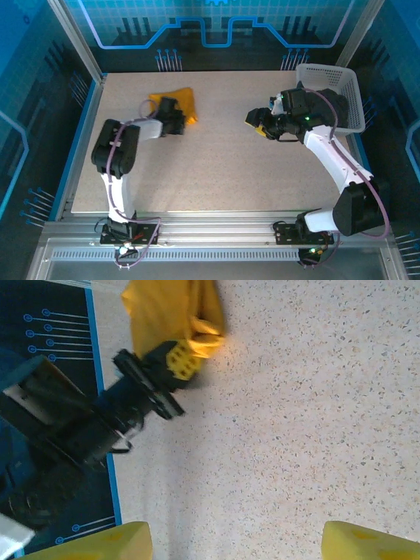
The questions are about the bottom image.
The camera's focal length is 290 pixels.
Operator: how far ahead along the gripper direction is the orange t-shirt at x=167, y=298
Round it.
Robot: 38cm
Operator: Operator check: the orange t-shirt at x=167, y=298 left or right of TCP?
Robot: Left
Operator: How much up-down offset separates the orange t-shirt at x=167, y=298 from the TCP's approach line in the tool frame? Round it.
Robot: Up by 5cm
